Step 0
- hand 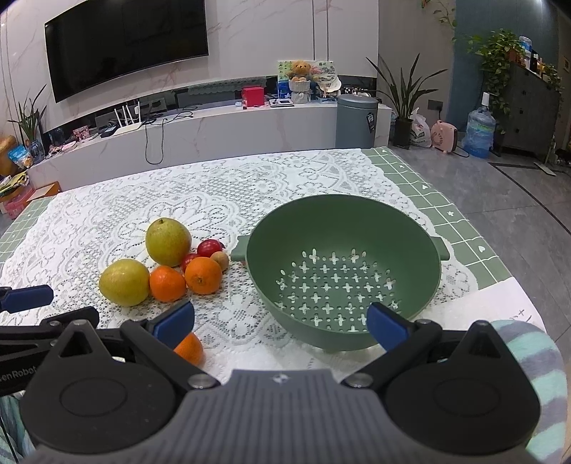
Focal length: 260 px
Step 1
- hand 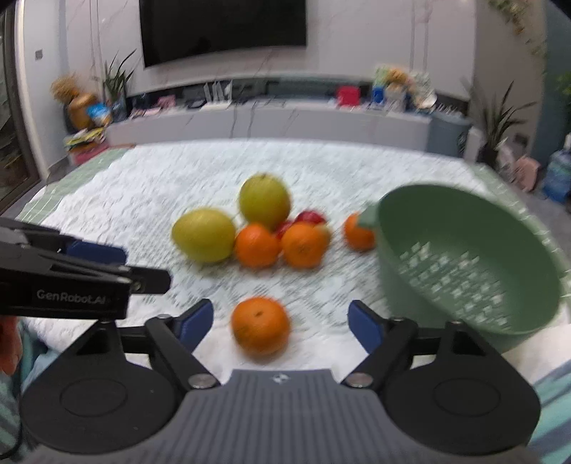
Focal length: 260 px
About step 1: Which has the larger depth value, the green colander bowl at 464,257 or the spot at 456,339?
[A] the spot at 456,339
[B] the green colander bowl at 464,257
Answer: B
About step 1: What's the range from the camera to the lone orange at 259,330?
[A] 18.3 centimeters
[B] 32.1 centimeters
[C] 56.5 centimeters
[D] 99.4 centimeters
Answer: A
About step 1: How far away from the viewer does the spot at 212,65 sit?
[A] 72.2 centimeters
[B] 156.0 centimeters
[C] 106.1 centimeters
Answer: B
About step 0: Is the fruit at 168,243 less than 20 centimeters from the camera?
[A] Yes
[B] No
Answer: B
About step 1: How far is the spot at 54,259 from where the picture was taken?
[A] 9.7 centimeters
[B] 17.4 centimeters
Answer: A
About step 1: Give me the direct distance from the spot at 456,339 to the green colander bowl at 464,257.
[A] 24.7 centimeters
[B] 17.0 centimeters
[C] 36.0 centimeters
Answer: A
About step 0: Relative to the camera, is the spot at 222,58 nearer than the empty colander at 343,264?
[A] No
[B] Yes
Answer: A
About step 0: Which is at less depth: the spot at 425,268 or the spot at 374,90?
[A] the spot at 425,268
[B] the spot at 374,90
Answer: A
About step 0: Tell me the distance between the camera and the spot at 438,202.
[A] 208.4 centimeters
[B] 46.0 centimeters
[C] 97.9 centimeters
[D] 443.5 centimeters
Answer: B
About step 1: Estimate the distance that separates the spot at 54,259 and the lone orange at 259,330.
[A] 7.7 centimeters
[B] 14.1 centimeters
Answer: B
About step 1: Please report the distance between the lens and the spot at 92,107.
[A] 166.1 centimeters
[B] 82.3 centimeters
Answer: A
